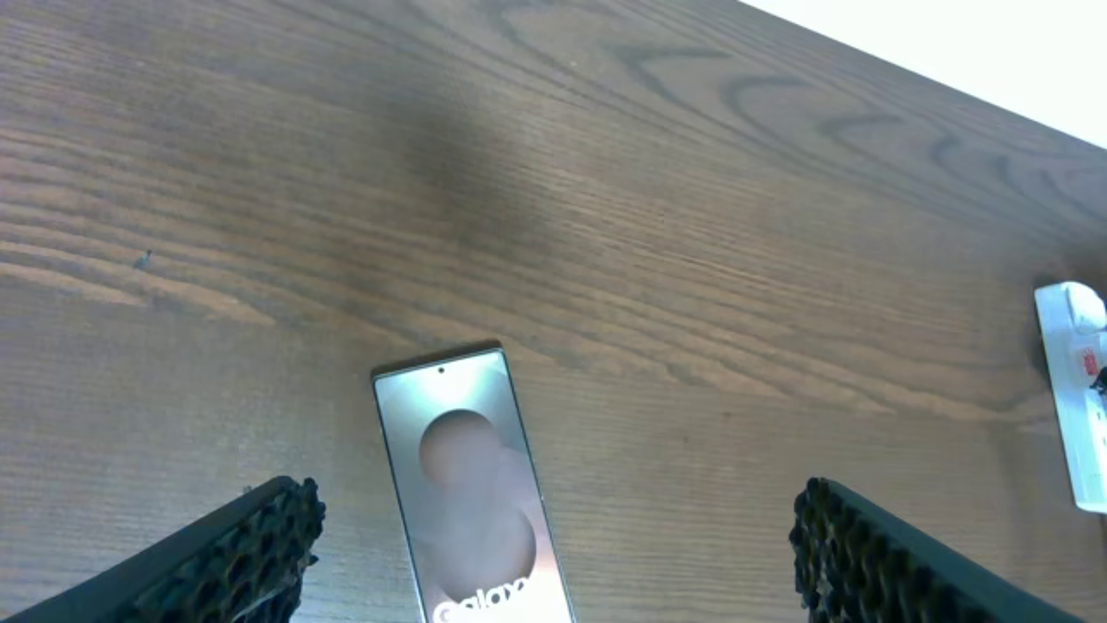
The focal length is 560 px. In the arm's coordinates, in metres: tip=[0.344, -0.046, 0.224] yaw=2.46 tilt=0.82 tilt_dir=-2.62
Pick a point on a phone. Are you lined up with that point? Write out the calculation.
Phone: pixel (490, 578)
Going straight down, the gripper lands at: (401, 492)
Offset right in the picture ≈ 0.049 m
Offset up in the picture ≈ -0.044 m
Picture right, in the arm's axes = (cos(yaw), sin(yaw)) = (cos(2.46), sin(2.46)) = (-0.777, 0.630)
Picture up, in the arm's axes = (-sin(yaw), cos(yaw)) = (-0.630, -0.777)
Move = offset right × picture right + offset up × picture up = 0.049 × (-0.777, 0.630) + (-0.044) × (-0.630, -0.777) = (-0.010, 0.065) m
Target = tip + move = (0.344, -0.046) + (-0.010, 0.065) = (0.334, 0.019) m
Distance to move = √((-0.010)² + 0.065²) = 0.066 m
Lined up (within 0.02 m)? 0.066 ≥ 0.02, so no
